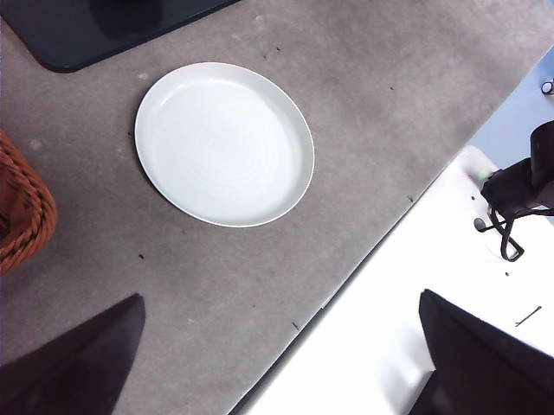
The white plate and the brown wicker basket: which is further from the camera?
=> the white plate
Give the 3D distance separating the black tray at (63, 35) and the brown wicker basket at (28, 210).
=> 20.4cm
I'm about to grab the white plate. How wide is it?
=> 18.8cm
